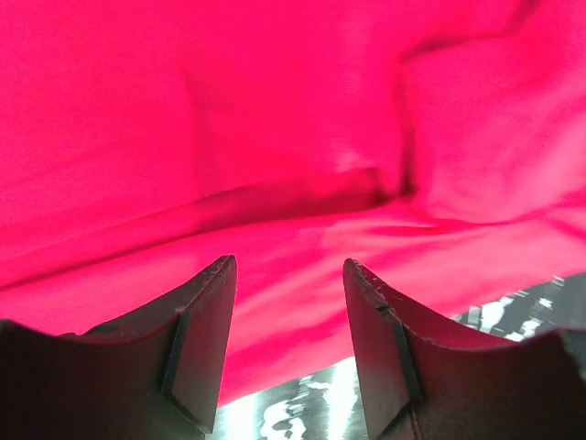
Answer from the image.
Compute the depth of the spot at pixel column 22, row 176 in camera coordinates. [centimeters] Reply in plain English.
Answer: Seen from the camera, the spot at pixel column 22, row 176 lies at a depth of 14.0 cm.
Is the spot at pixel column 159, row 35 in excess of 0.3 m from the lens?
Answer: Nope.
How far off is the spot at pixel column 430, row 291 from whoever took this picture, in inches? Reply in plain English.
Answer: The z-distance from the camera to the spot at pixel column 430, row 291 is 8.3 in.
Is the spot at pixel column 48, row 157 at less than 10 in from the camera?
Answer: Yep.
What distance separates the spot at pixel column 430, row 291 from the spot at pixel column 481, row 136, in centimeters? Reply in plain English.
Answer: The real-world distance between the spot at pixel column 430, row 291 and the spot at pixel column 481, row 136 is approximately 9.2 cm.
